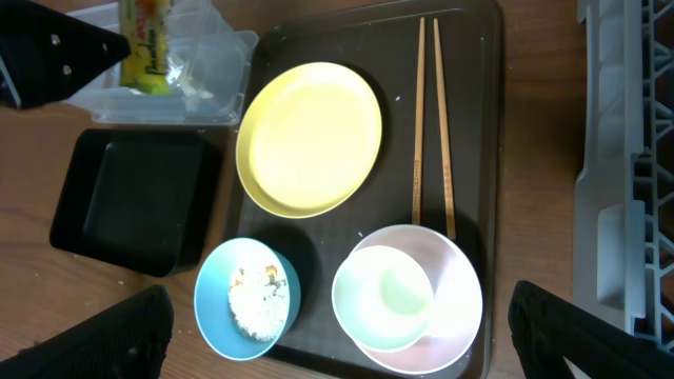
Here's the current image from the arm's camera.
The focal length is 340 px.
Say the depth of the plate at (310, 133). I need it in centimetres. Its depth is about 40.7 centimetres.
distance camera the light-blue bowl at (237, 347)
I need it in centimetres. That's 35.7 centimetres.
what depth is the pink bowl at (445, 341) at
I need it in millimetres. Looks like 286 millimetres.
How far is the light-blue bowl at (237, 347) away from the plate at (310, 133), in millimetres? Straight line: 249 millimetres.
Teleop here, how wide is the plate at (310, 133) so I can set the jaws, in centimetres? Somewhere near 18.5 centimetres.
